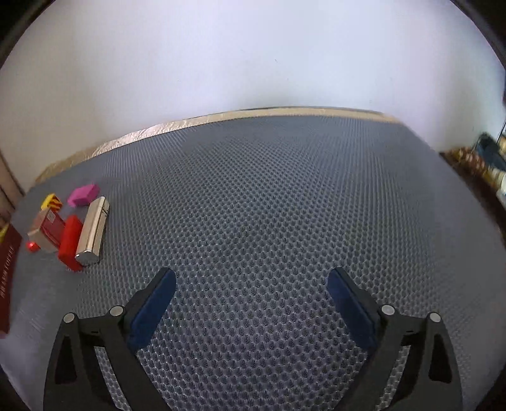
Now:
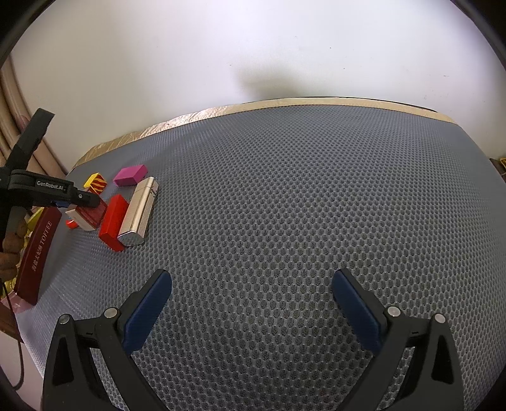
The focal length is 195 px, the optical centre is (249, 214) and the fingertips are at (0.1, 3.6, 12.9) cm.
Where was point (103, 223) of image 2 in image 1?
[62, 243]
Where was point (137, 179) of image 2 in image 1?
[90, 199]
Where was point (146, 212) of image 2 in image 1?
[99, 231]
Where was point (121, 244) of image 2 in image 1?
[79, 264]
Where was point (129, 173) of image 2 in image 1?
[82, 193]
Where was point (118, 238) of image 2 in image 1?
[76, 258]
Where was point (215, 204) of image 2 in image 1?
[167, 219]
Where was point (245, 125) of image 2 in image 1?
[191, 140]
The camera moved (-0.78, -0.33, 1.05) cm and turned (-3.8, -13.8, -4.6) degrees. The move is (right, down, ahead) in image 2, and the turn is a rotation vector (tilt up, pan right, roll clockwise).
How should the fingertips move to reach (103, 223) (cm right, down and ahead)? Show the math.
Same point in image 1: (62, 243)
Lens distortion: too large to triangulate
Estimated depth ≈ 18.5 cm
Right of the camera ≈ -17.5 cm
Down from the camera ≈ 1.0 cm
Offset = (right, down, depth) - fingertips = (-17.5, 1.0, 18.5) - (0.1, 3.6, 12.9) = (-17.6, -2.6, 5.6) cm
Between the fingers? no
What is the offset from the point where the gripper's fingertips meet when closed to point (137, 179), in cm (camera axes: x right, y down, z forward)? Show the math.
Same point in image 1: (90, 199)
Lens distortion: too large to triangulate
Estimated depth ≈ 26.6 cm
Right of the camera ≈ -17.6 cm
Down from the camera ≈ -5.5 cm
Offset = (right, down, depth) - fingertips = (-17.6, -5.5, 26.6) - (0.1, 3.6, 12.9) = (-17.7, -9.1, 13.7) cm
Between the fingers? no
